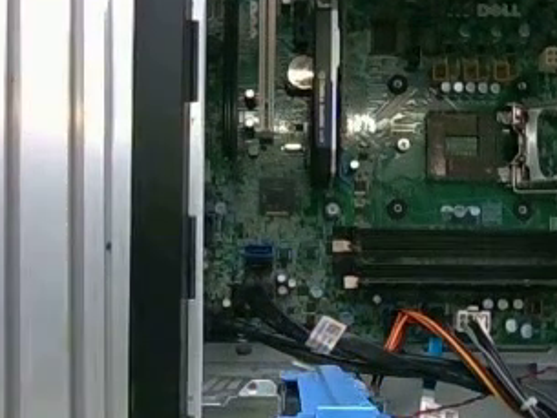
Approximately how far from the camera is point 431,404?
0.370 m

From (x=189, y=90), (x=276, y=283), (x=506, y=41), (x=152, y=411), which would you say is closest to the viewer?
(x=152, y=411)

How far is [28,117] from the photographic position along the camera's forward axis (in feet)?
1.519

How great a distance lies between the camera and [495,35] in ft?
1.450

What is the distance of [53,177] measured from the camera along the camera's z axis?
0.457 m

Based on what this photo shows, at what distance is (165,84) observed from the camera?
28.2 centimetres

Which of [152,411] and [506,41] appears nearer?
[152,411]

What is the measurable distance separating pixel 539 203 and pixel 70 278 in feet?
0.945

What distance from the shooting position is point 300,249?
0.429 m

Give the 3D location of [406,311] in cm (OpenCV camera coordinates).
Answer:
(7.0, 5.7, 39.5)

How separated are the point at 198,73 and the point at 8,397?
26.0 cm

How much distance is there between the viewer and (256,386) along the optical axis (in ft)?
0.916

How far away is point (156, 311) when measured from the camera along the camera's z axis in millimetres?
268

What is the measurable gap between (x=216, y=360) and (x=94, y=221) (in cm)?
11.5

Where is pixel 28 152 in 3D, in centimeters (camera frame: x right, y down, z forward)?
(-15.5, -3.4, 45.9)

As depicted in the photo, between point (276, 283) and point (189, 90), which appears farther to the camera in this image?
point (276, 283)

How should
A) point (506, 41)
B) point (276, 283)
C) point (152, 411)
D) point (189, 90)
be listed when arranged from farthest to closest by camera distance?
point (506, 41)
point (276, 283)
point (189, 90)
point (152, 411)

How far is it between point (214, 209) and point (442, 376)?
0.537 feet

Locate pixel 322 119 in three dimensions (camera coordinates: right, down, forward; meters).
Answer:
(0.022, -0.044, 0.370)

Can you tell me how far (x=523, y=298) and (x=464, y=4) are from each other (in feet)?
0.591

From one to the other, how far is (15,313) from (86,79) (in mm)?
152

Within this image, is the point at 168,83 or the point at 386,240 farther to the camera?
the point at 386,240

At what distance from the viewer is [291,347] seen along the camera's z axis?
364 mm
